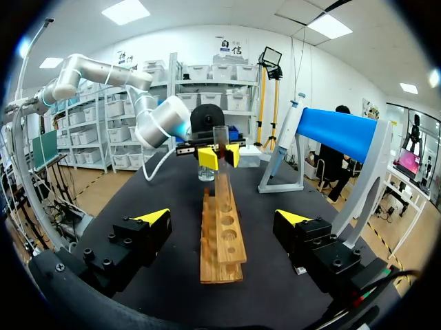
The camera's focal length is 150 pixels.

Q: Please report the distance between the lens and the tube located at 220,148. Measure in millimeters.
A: 201 mm
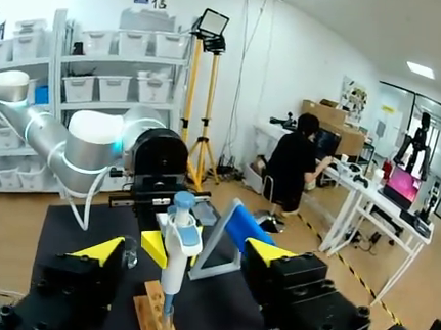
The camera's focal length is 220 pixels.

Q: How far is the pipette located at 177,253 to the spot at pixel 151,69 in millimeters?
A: 2133 mm
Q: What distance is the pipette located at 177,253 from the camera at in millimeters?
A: 178 mm
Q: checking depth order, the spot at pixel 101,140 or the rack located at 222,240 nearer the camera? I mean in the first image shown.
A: the rack located at 222,240
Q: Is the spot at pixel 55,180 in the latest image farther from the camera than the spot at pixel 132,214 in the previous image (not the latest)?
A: yes
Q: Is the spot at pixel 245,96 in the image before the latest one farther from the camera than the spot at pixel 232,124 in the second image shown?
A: no
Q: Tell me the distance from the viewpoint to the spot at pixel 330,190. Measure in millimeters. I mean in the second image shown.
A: 3165 mm
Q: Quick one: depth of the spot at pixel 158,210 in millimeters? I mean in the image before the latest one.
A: 339 mm
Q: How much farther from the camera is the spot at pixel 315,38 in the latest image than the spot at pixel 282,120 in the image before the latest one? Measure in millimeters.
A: 449 mm
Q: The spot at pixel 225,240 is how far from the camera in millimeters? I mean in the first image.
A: 173 mm
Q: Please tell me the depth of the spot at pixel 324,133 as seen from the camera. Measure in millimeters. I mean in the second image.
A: 2063 mm
